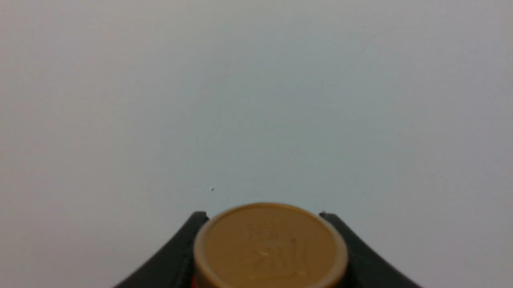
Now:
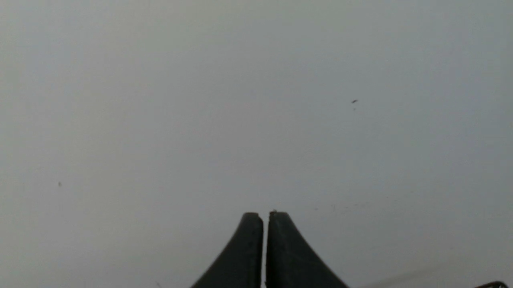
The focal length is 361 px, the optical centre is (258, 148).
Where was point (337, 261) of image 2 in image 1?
out of view
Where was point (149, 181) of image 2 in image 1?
hidden
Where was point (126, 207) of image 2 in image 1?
hidden
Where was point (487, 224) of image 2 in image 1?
out of view
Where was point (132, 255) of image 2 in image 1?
out of view
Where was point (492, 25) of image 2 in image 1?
out of view
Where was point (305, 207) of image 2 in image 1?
out of view
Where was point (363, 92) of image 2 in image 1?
out of view
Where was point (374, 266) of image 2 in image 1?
out of view
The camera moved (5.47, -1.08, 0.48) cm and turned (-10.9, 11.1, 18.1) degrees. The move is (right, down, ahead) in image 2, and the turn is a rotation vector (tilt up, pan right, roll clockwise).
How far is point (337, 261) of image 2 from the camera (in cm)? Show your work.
In image 1: out of view, so can't triangulate
Estimated depth ~ 41.6 cm
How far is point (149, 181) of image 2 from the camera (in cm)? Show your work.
In image 1: hidden, so can't triangulate
Estimated depth ~ 28.6 cm
